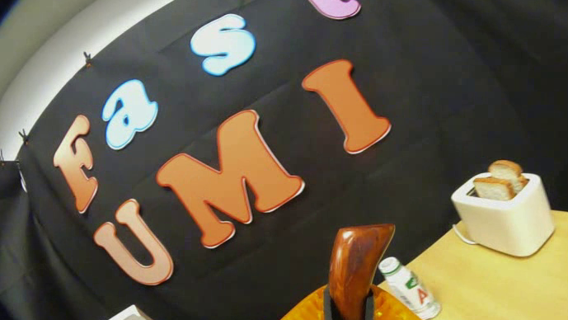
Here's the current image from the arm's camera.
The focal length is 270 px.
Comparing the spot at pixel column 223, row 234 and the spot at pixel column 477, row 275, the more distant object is the spot at pixel column 223, row 234.
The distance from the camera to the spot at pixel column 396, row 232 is 0.68 m.
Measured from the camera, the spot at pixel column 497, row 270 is 0.36 m away.
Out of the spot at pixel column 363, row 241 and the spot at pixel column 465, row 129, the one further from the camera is the spot at pixel column 465, row 129.
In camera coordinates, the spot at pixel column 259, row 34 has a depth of 0.74 m.
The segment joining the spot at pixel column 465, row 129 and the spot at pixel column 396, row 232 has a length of 0.43 m.
